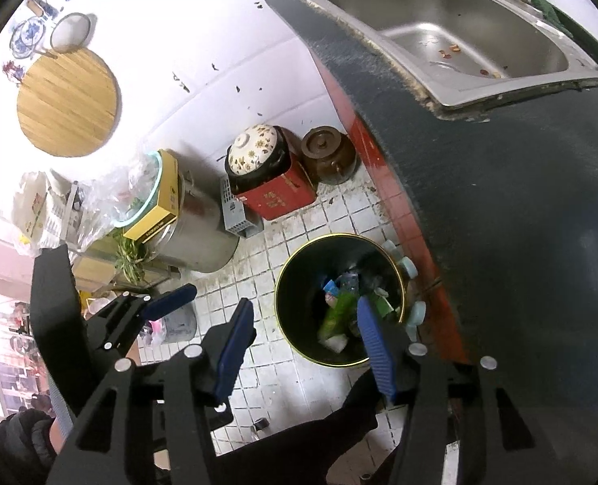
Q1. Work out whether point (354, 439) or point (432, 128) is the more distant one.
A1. Point (354, 439)

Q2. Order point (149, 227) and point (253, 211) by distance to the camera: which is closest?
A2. Point (149, 227)

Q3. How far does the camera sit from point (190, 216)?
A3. 89.7 centimeters

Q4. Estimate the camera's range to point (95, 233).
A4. 70.1 centimeters

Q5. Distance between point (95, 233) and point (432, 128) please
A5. 102.8 centimeters

